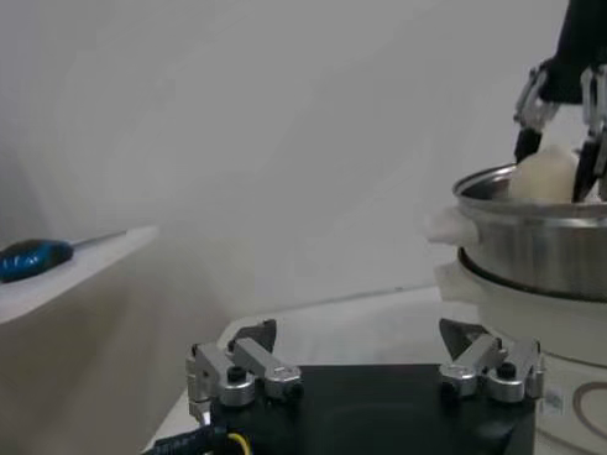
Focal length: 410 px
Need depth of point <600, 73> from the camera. 30.6 centimetres
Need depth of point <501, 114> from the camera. 64.6 centimetres
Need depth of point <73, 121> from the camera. 75.4 centimetres
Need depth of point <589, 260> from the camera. 27.1 centimetres
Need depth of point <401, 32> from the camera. 64.2 centimetres
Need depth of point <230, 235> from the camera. 76.1 centimetres
